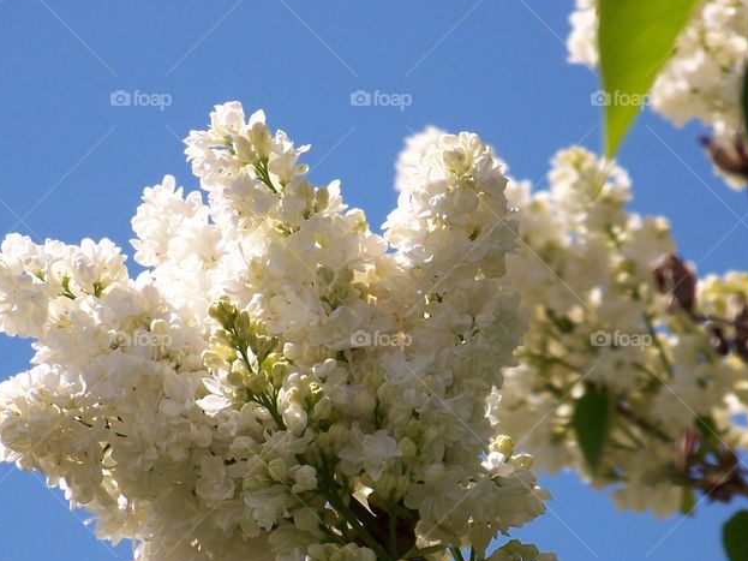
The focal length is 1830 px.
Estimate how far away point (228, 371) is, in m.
0.630
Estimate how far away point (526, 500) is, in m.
0.641
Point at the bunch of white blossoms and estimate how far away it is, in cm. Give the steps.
Location: (263, 382)
Edge pixels: (66, 493), (513, 238)
Apparent size = sqrt((513 - 66)^2 + (493 - 238)^2) = 515 px
Physical size ≈ 18.0 cm
Depth = focal length * physical size / apparent size = 1830 * 18.0 / 515 = 64.0 cm
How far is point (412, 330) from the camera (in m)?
0.653
